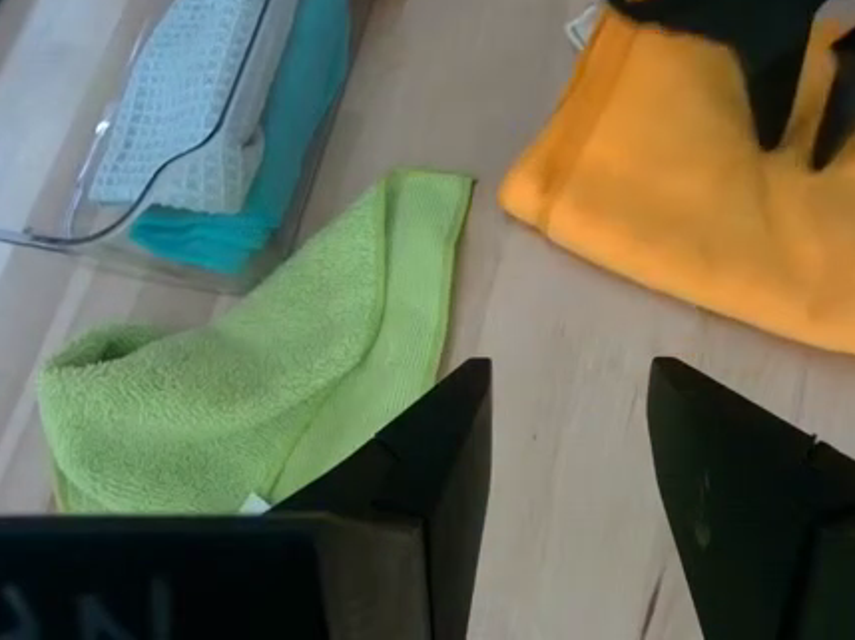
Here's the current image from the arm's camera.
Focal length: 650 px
Q1. Where do I need to move, side to side and up and down, to be pointing at the teal towel at (295,102)? Reply in plain English.
A1. About 0.115m to the left and 0.033m up.

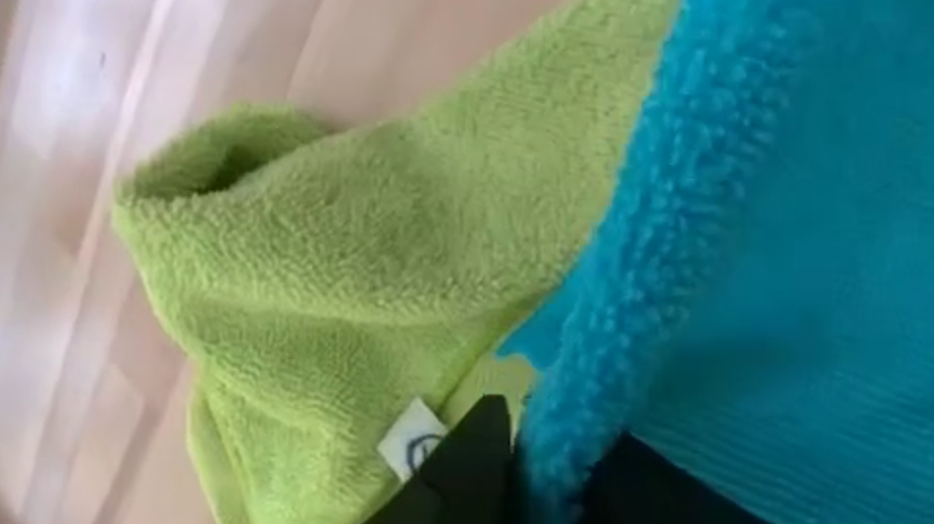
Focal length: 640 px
Q2. Where do I need to move, side to side and up and down, to be pointing at the small white label at (411,440)? Reply in plain English.
A2. About 0.024m to the left and 0.039m down.

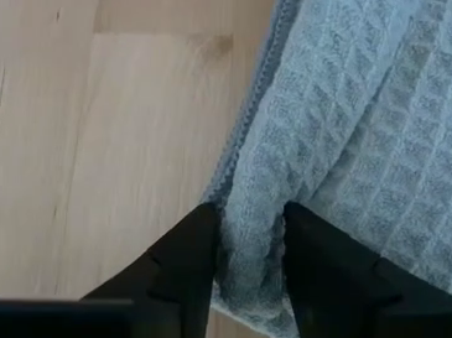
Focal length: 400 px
Q3. Where do I need to move, side to side and up and down, to be pointing at the waffle cloth at (409,140)? Reply in plain English.
A3. About 0.041m to the right and 0.023m up.

